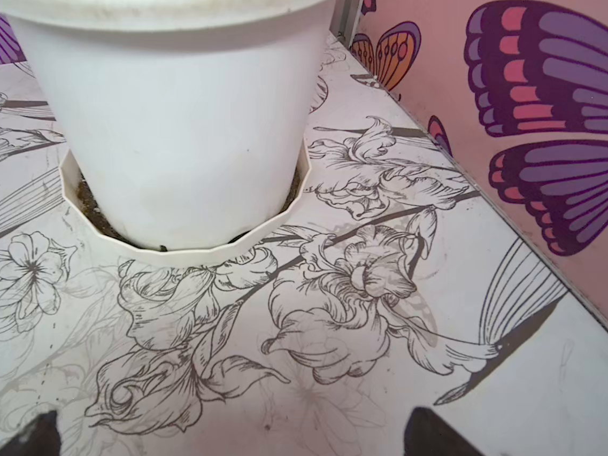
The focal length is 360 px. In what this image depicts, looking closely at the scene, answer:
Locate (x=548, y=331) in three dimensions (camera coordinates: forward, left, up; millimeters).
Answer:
(217, -124, -50)

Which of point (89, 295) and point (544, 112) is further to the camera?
point (544, 112)

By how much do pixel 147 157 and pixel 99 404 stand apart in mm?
108

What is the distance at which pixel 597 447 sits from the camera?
0.185 m

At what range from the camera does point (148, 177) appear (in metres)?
0.149

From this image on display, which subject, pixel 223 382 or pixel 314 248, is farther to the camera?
pixel 314 248

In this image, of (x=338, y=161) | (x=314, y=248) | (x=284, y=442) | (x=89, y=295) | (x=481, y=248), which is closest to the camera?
(x=284, y=442)

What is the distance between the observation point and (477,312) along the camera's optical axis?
216 millimetres

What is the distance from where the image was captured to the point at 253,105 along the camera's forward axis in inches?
5.42

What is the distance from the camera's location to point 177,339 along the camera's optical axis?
0.175m

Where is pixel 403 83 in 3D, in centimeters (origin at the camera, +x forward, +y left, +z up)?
(39.5, -9.6, 13.8)

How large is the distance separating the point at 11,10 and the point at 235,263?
148 mm

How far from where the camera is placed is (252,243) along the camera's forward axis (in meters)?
0.214

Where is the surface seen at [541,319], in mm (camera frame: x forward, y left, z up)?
(221, -122, -46)

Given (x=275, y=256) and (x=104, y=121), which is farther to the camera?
(x=275, y=256)

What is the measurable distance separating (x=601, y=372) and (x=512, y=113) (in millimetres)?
175

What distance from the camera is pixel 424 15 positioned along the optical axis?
0.352 meters

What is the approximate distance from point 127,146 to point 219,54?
0.053 m

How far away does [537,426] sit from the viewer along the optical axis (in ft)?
0.606

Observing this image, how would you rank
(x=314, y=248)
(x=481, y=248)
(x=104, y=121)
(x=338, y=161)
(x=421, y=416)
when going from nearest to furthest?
(x=421, y=416), (x=104, y=121), (x=314, y=248), (x=481, y=248), (x=338, y=161)

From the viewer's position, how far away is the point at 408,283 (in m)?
0.220

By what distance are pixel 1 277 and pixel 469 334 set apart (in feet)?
0.842

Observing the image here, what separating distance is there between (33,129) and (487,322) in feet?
1.087
